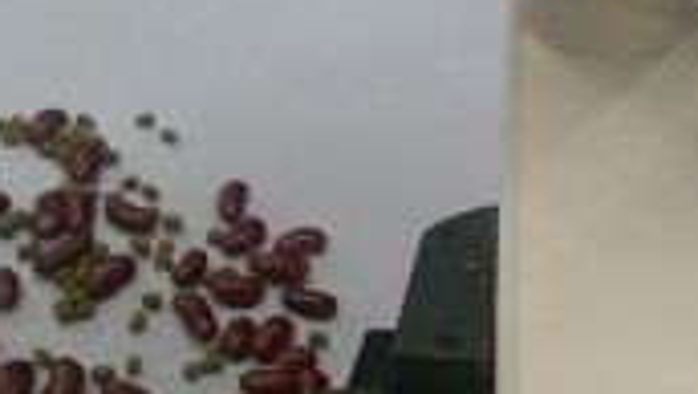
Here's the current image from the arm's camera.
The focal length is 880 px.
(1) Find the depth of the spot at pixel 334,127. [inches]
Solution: roughly 12.2 in
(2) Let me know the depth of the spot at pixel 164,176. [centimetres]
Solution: roughly 28.1 cm
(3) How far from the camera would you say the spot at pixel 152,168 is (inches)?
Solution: roughly 11.1 in
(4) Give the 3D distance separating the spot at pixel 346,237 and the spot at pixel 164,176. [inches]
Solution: roughly 2.3 in
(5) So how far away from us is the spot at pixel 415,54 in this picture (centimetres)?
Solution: roughly 35.1 cm
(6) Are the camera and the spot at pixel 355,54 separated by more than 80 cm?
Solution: no
